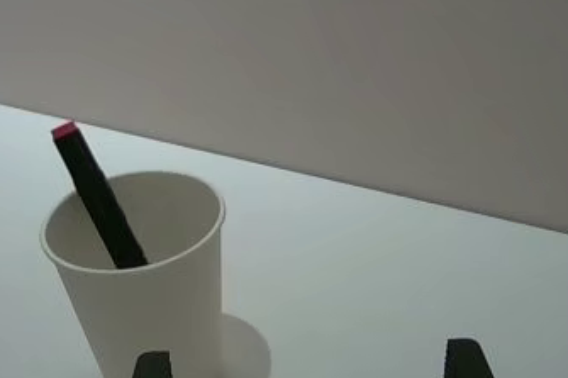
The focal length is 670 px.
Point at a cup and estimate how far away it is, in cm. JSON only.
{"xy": [165, 304], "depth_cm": 30.8}
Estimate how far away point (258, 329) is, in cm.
42.0
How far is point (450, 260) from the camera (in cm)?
46.8
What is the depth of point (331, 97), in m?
0.523
